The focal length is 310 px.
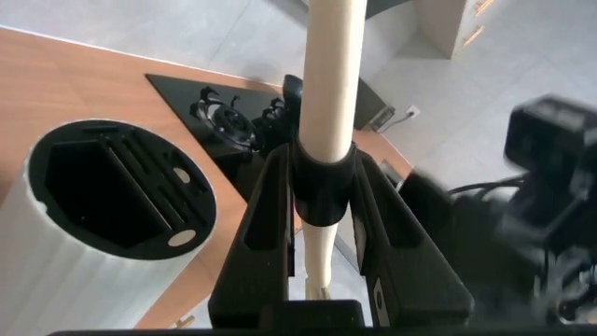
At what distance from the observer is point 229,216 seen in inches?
22.08

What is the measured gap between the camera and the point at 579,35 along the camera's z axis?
5.522 feet

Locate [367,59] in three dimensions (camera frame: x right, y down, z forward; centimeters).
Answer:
(41.2, -65.9, 178.2)

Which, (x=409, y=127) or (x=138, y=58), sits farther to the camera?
(x=409, y=127)

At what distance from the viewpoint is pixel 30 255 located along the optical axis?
0.165m

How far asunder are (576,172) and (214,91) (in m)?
0.760

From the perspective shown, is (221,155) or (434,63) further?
(434,63)

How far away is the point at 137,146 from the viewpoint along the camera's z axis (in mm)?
242

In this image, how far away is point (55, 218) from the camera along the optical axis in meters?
0.159

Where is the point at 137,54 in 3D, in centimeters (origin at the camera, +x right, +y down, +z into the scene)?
(-37.4, -27.3, 70.6)

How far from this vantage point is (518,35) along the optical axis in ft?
5.844

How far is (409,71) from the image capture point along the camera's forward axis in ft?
6.650

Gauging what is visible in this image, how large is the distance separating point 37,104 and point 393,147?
1969mm

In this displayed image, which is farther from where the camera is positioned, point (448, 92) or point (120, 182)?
point (448, 92)

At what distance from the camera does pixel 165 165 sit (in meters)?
0.250

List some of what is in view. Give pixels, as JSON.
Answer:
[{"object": "black glass gas hob", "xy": [233, 121]}]

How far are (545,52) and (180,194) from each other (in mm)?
2274

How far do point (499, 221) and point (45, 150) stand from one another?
0.279 m
